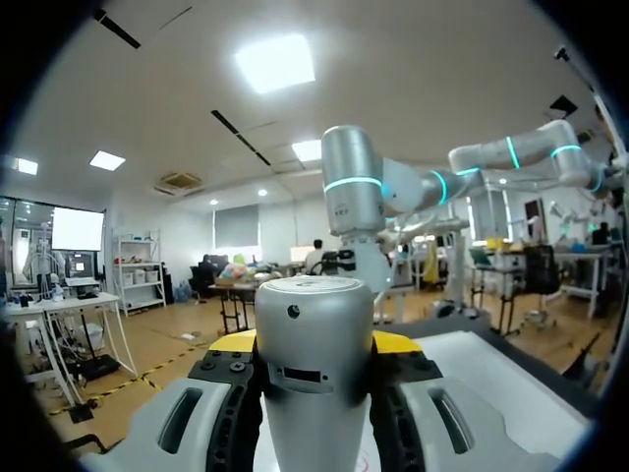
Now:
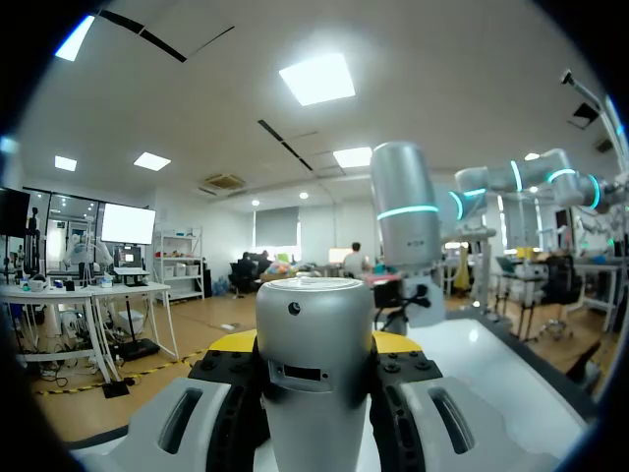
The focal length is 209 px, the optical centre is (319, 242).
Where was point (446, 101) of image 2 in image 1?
[415, 88]
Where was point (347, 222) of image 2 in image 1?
[308, 219]
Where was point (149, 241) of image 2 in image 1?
[99, 247]
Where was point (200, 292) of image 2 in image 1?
[162, 299]
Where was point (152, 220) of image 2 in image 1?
[101, 224]
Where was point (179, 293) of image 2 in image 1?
[140, 301]
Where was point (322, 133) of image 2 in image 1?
[280, 124]
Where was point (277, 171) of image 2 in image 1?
[234, 167]
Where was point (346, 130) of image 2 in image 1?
[305, 120]
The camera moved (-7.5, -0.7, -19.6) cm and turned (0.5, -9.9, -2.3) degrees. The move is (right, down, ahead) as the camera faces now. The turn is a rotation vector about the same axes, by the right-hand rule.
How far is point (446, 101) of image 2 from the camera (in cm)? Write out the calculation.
In image 1: (415, 88)
Lens distortion: too large to triangulate
Estimated depth ≈ 162.4 cm
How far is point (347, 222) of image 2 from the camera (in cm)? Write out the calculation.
In image 1: (308, 219)
Lens distortion: small
Corrected for the turn = (308, 219) rotated by (-0.5, 9.9, 2.3) degrees = (345, 221)
Parallax in x = 345 - 347 = -2 px, too small to triangulate
Estimated depth ≈ 512.2 cm
